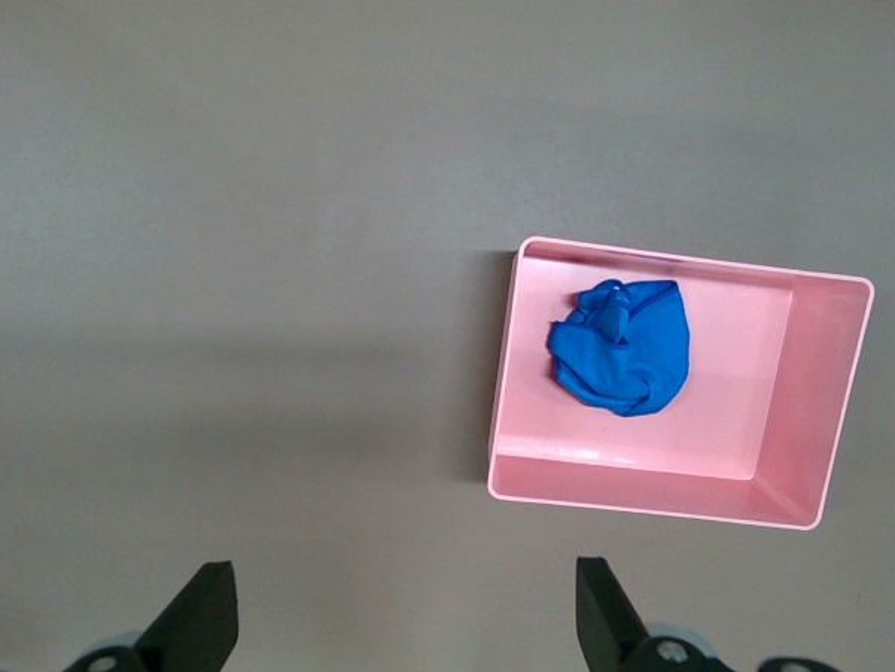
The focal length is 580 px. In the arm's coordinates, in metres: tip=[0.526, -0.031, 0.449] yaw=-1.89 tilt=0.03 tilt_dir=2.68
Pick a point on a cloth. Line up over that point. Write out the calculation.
Cloth: at (621, 346)
Spot straight below the gripper: (431, 353)
Offset right in the picture ~ 0.184 m
Offset up in the picture ~ 0.012 m
Picture right, in the arm's axes = (cos(yaw), sin(yaw)) = (cos(-1.89), sin(-1.89)) = (-0.314, -0.949)
Picture up, in the arm's axes = (-sin(yaw), cos(yaw)) = (0.949, -0.314)
Move = offset right * picture right + offset up * picture up = 0.184 * (-0.314, -0.949) + 0.012 * (0.949, -0.314) = (-0.046, -0.178) m
New position = tip + move = (0.526, -0.031) + (-0.046, -0.178) = (0.480, -0.209) m
Length of the move = sqrt((-0.046)**2 + (-0.178)**2) = 0.184 m
Lined up already (within 0.02 m)? 0.184 >= 0.02, so no
